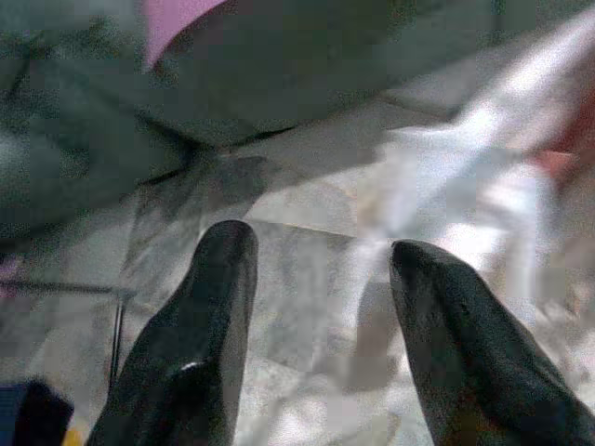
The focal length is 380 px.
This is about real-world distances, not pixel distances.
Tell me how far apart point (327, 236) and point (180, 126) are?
0.435 m

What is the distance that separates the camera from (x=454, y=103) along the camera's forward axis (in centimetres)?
81.6

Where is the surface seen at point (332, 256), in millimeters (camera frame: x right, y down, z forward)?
(66, 73, 804)

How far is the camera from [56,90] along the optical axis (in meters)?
0.800

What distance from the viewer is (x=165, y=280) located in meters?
1.016

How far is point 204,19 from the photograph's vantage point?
0.537 metres

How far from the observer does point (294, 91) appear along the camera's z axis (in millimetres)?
770

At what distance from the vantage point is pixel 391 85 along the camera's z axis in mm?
803

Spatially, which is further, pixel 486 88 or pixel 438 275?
pixel 486 88

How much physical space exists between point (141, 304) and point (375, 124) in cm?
77.3

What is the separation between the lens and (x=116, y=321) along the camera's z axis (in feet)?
3.473

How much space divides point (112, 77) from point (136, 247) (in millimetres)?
519

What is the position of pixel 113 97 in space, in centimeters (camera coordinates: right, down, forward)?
(-40.9, -27.4, 81.5)

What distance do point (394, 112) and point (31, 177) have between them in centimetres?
93.6

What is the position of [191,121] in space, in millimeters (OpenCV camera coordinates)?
(-255, -235, 869)

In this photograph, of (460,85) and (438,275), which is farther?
(460,85)

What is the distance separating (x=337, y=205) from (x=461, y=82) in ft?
1.267

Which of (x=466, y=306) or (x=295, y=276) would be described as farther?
(x=295, y=276)

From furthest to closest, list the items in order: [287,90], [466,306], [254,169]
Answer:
1. [254,169]
2. [287,90]
3. [466,306]

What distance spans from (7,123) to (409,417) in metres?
1.025

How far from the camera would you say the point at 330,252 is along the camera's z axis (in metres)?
0.810

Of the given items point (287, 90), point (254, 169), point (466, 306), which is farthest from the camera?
point (254, 169)

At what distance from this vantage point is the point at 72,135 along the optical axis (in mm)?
882
